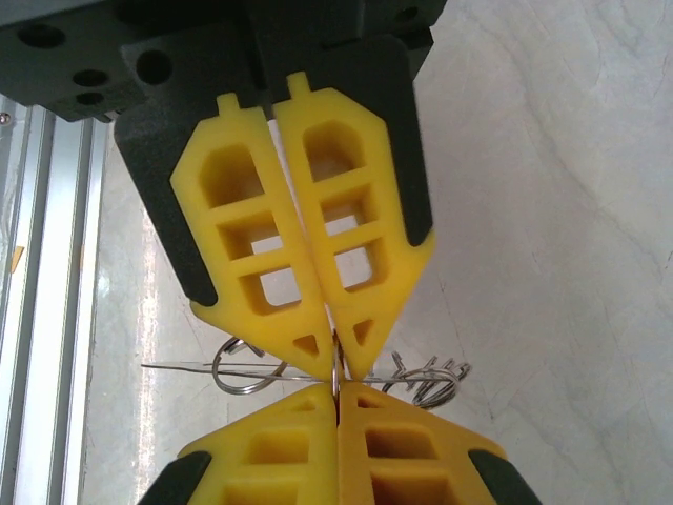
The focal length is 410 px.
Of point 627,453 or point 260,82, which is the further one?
point 627,453

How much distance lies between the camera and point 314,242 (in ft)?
0.264

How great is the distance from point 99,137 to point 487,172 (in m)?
0.311

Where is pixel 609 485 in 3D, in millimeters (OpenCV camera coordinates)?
(195, 163, 288)

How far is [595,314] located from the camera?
31.6 centimetres

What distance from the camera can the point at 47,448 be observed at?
0.267 metres

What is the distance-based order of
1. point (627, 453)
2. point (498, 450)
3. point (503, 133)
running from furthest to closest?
point (503, 133), point (627, 453), point (498, 450)

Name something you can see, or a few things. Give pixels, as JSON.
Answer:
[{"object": "keyring", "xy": [421, 377]}]

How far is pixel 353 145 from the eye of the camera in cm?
7.8

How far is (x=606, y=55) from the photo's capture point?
1.233 feet

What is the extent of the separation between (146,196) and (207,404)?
241 mm

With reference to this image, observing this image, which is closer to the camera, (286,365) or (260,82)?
(260,82)

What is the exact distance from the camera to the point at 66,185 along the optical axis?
31.0 cm

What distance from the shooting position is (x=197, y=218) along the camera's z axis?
7.6 cm

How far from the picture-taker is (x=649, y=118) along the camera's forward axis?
0.363m

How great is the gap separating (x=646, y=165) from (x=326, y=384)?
1.284ft

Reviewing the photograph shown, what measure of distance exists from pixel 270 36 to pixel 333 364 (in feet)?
0.212

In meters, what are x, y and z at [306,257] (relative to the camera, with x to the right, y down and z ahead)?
(-0.005, 0.001, 0.081)
